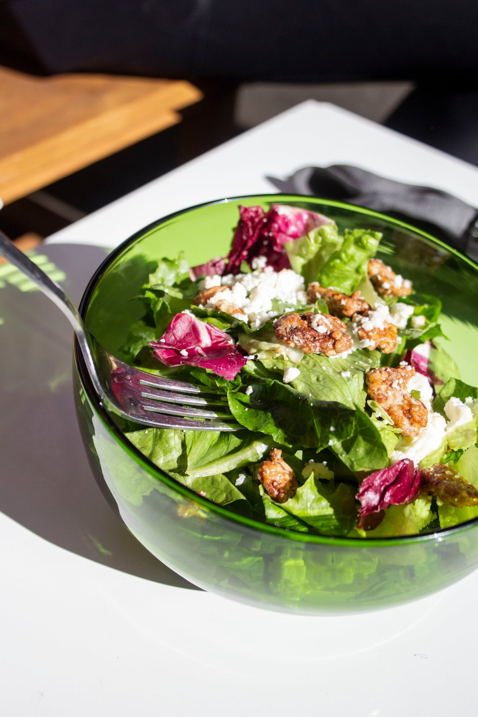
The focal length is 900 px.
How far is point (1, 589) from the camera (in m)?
0.39
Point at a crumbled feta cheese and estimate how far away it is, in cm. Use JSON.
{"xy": [259, 292], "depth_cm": 44.5}
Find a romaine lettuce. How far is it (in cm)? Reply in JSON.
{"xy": [312, 423], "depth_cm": 39.6}
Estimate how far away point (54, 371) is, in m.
0.48
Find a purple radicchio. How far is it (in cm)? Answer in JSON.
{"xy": [270, 234], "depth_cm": 48.7}
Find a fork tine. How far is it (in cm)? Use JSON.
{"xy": [184, 423], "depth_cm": 39.4}
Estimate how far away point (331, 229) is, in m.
0.49
